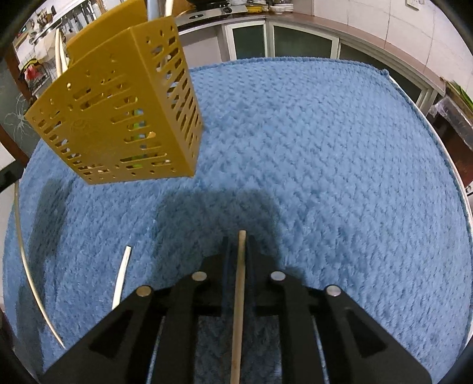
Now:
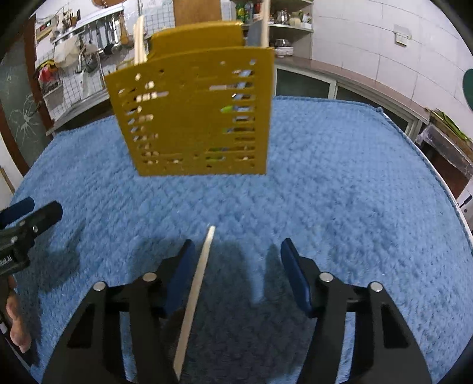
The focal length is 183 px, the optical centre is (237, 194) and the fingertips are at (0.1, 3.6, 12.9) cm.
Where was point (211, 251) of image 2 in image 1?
[127, 271]
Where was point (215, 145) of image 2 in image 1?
[125, 155]
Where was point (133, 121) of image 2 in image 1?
[59, 145]
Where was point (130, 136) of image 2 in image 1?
[64, 156]
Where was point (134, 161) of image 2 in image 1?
[78, 173]
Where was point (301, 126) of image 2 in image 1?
[265, 97]
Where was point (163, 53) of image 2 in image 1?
[75, 59]
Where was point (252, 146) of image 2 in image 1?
[162, 151]
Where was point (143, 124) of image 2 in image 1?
[66, 146]
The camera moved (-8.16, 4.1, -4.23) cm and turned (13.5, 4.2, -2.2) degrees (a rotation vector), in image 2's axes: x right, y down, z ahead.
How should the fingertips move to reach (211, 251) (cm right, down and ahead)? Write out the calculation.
In image 1: (127, 271)
Lens distortion: too large to triangulate
Depth by eye ≈ 13.9 cm
Right of the camera ≈ -2.0 cm
Down from the camera ≈ 4.6 cm
Offset = (right, down, depth) − fingertips = (-2.0, 4.6, 13.9) − (0.1, 3.6, 12.9) = (-2.1, 1.0, 1.0) cm
Between the fingers? maybe
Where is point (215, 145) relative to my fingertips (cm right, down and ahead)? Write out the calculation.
In image 1: (125, 155)
Lens distortion: too large to triangulate
Depth by eye ≈ 17.0 cm
Right of the camera = (x − centre x) × depth ÷ focal length = (215 − 237) × 17.0 ÷ 183 = -2.0 cm
Down from the camera = (y − centre y) × depth ÷ focal length = (145 − 194) × 17.0 ÷ 183 = -4.6 cm
Offset = (right, down, depth) − fingertips = (-2.0, -4.6, 17.0) − (0.1, 3.6, 12.9) = (-2.1, -8.2, 4.1) cm
Between the fingers? no
